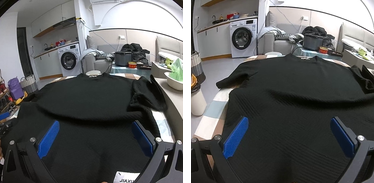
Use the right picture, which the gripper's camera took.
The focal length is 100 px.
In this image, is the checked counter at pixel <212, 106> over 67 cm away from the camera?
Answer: no
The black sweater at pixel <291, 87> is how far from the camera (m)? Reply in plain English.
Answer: In camera coordinates, the black sweater at pixel <291, 87> has a depth of 0.385 m.
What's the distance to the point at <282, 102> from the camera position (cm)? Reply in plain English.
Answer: The camera is separated from the point at <282, 102> by 32.3 cm.
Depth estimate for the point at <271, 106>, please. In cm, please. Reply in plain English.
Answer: Along the camera's viewing axis, the point at <271, 106> is 31.1 cm out.
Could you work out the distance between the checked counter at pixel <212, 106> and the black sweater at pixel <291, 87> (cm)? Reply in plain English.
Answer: A straight line from the checked counter at pixel <212, 106> to the black sweater at pixel <291, 87> would be 32.8 cm long.
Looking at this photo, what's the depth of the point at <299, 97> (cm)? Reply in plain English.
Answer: The distance between the lens and the point at <299, 97> is 32.2 cm.
